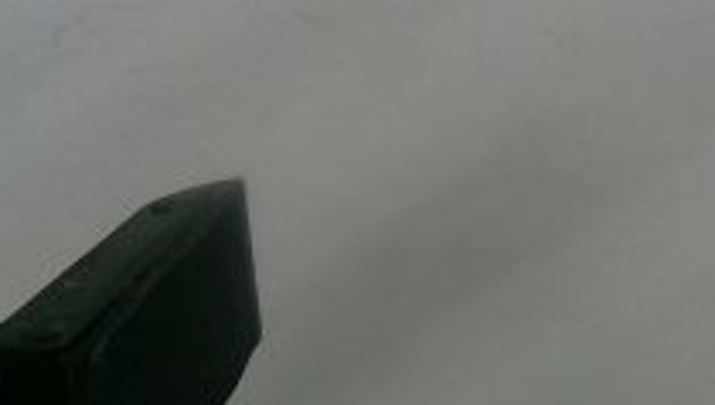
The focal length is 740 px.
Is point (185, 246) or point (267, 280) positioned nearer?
point (185, 246)

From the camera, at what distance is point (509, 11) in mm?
168

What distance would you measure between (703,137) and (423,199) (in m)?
0.069

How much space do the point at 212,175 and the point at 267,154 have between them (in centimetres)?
1.3

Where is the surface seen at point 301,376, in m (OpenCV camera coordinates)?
(-0.013, 0.041, 0.184)

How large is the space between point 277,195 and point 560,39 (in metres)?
0.076

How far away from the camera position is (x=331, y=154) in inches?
6.96

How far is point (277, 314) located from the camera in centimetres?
18.3

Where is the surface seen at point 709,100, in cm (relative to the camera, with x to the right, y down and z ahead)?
(8.4, -2.4, 16.5)

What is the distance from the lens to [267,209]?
18.0 cm

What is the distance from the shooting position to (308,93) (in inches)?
6.92

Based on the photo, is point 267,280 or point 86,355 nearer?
point 86,355

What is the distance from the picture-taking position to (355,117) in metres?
0.175

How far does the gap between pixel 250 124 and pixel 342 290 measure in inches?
1.76

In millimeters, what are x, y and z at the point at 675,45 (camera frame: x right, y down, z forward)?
(75, -37, 165)

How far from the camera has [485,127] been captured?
0.565 ft

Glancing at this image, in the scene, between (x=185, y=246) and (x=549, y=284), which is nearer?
(x=185, y=246)

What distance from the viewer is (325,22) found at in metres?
0.173

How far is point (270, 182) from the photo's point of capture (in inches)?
7.06

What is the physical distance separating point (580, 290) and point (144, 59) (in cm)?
11.6

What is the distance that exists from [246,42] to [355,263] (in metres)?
0.057
